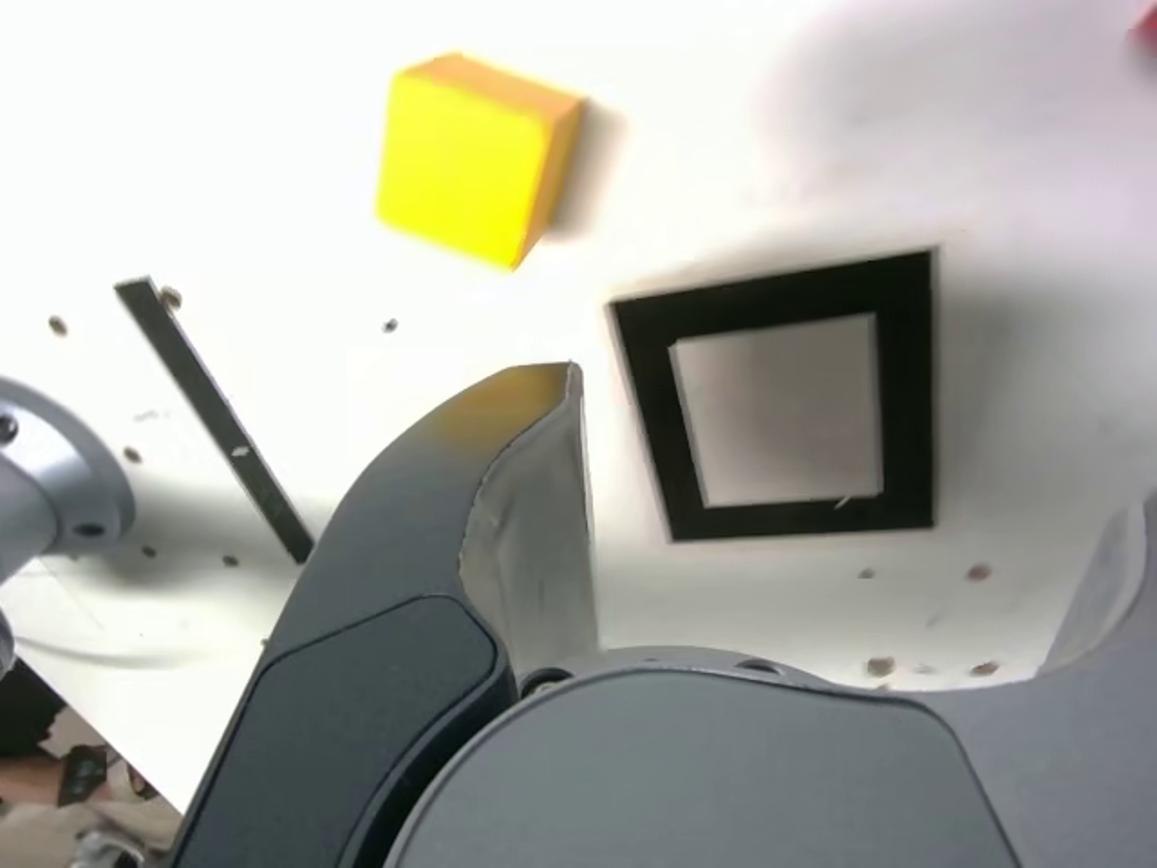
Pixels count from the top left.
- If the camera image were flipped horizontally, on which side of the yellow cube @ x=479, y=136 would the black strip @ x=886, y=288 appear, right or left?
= left
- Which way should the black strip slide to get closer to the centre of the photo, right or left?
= left
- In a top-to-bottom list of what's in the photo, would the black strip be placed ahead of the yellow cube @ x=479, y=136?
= no
